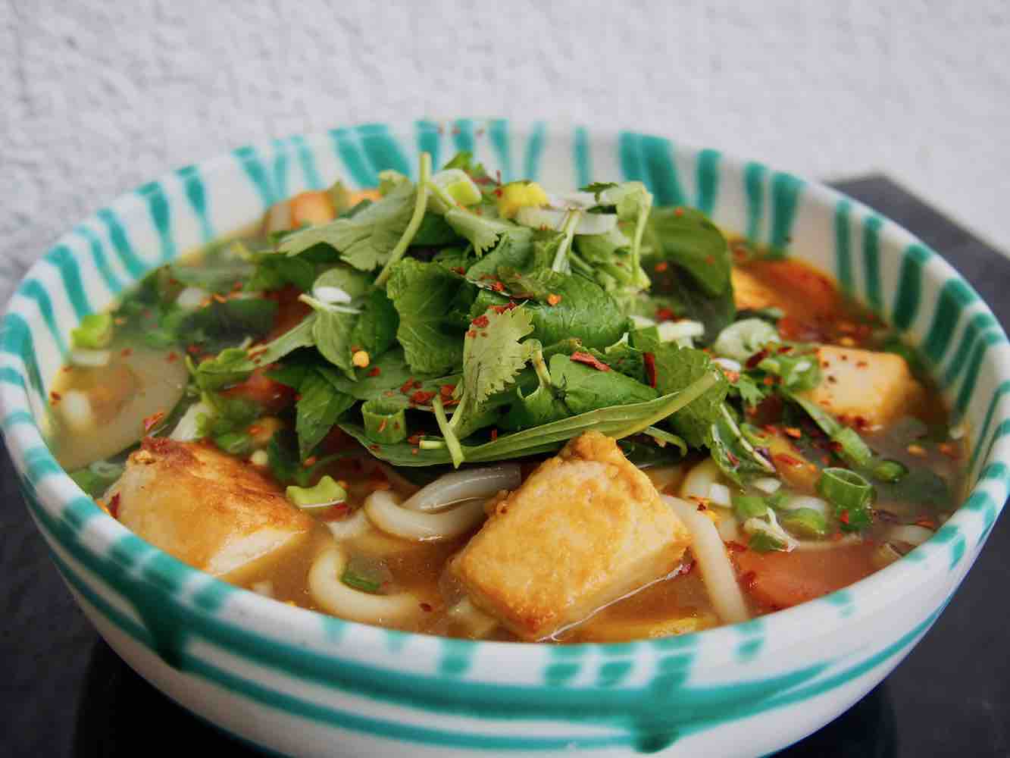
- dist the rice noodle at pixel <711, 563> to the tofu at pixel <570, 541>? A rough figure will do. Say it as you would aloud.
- one inch
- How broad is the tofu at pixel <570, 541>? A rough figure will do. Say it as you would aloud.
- one inch
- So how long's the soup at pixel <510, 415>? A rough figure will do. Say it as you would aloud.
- seven inches
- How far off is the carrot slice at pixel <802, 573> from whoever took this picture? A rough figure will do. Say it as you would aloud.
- twelve inches
